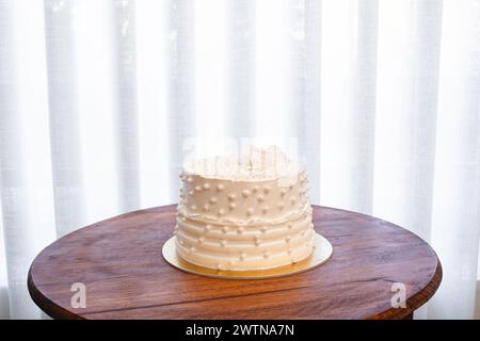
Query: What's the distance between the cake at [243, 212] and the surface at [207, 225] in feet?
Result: ~0.2 feet
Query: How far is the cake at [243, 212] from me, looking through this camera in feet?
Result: ~4.2 feet
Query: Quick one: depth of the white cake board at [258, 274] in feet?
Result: ~4.2 feet
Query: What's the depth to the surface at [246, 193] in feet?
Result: ~4.2 feet
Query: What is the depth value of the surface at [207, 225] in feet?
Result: ~4.2 feet
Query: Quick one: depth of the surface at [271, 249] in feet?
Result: ~4.2 feet
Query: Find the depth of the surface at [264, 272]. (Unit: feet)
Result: ~4.2 feet
